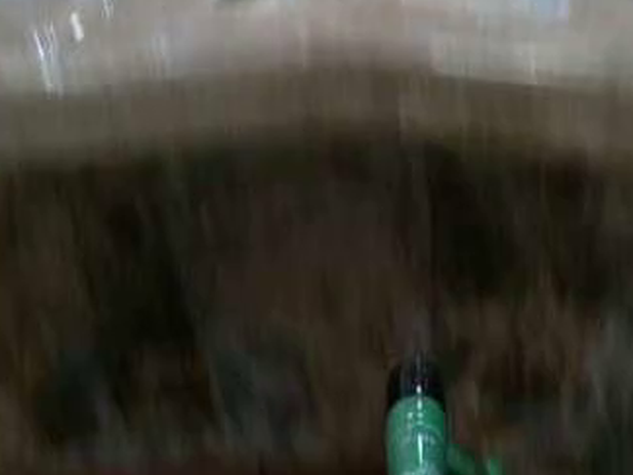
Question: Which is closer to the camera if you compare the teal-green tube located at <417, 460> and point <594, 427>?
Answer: the teal-green tube located at <417, 460>

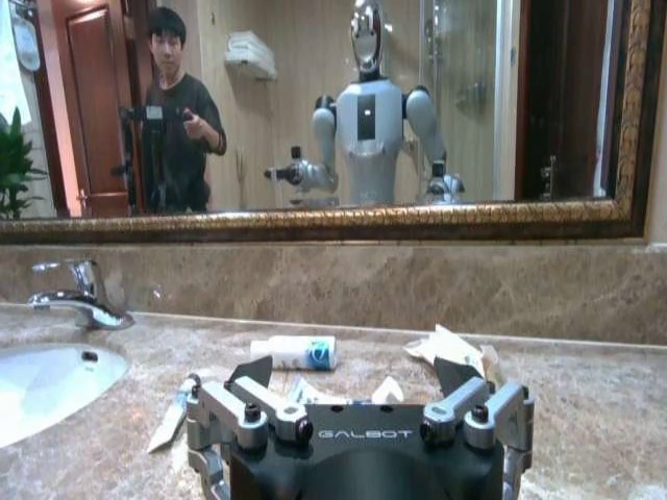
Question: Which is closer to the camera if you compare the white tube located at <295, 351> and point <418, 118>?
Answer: the white tube located at <295, 351>

